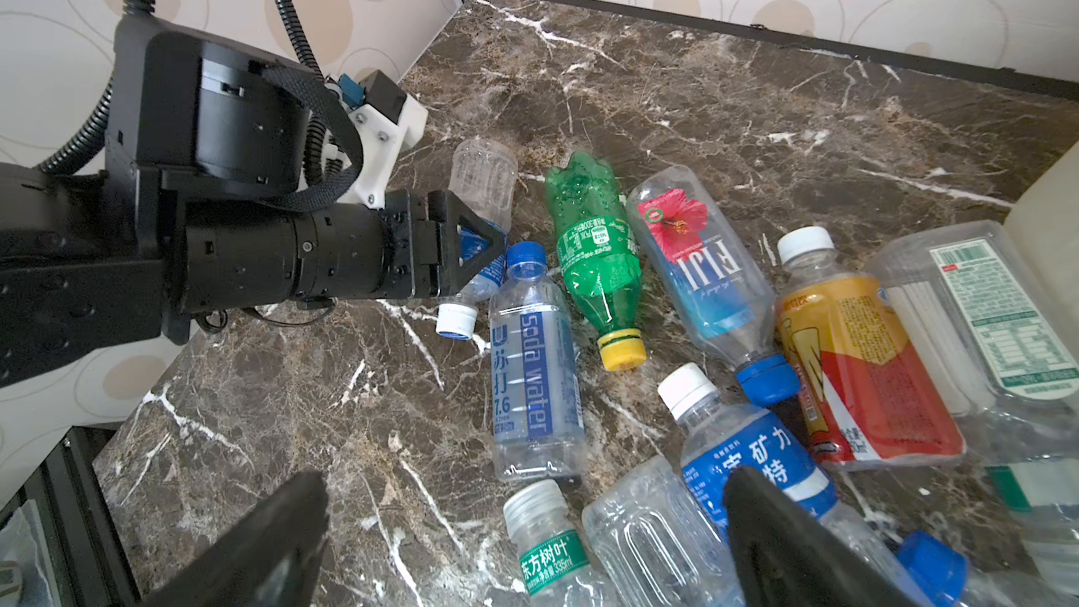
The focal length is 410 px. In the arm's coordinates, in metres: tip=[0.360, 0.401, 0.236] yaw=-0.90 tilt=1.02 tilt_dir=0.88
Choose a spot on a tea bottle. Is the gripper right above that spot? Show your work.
Tea bottle: at (552, 567)
Spot straight below the gripper: (614, 497)
Gap right in the picture ≈ -0.041 m
Gap up in the picture ≈ -0.032 m
Picture right, in the arm's axes = (cos(yaw), sin(yaw)) = (cos(-0.90), sin(-0.90)) = (0.622, -0.783)
Picture up, in the arm's axes = (-sin(yaw), cos(yaw)) = (0.783, 0.622)
Move = gap right × picture right + gap up × picture up = -0.041 × (0.622, -0.783) + (-0.032) × (0.783, 0.622) = (-0.051, 0.012) m
New position = tip + move = (0.360, 0.401) + (-0.051, 0.012) = (0.309, 0.413) m
Length of the move = √((-0.051)² + 0.012²) = 0.052 m
Lined up (within 0.02 m)? 0.052 ≥ 0.02, so no
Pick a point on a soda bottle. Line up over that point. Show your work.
Soda bottle: at (533, 376)
Spot straight below the gripper: (614, 497)
Gap right in the picture ≈ -0.046 m
Gap up in the picture ≈ 0.066 m
Picture right, in the arm's axes = (cos(yaw), sin(yaw)) = (cos(-0.90), sin(-0.90)) = (0.622, -0.783)
Picture up, in the arm's axes = (-sin(yaw), cos(yaw)) = (0.783, 0.622)
Move = gap right × picture right + gap up × picture up = -0.046 × (0.622, -0.783) + 0.066 × (0.783, 0.622) = (0.023, 0.077) m
New position = tip + move = (0.360, 0.401) + (0.023, 0.077) = (0.383, 0.478) m
Length of the move = √(0.023² + 0.077²) = 0.080 m
Lined up to begin with (within 0.02 m)? 0.080 ≥ 0.02, so no
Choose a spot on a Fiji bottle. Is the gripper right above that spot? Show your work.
Fiji bottle: at (702, 267)
Spot straight below the gripper: (614, 497)
Gap right in the picture ≈ 0.070 m
Gap up in the picture ≈ 0.122 m
Picture right, in the arm's axes = (cos(yaw), sin(yaw)) = (cos(-0.90), sin(-0.90)) = (0.622, -0.783)
Picture up, in the arm's axes = (-sin(yaw), cos(yaw)) = (0.783, 0.622)
Move = gap right × picture right + gap up × picture up = 0.070 × (0.622, -0.783) + 0.122 × (0.783, 0.622) = (0.139, 0.021) m
New position = tip + move = (0.360, 0.401) + (0.139, 0.021) = (0.499, 0.422) m
Length of the move = √(0.139² + 0.021²) = 0.141 m
Lined up (within 0.02 m)? 0.141 ≥ 0.02, so no
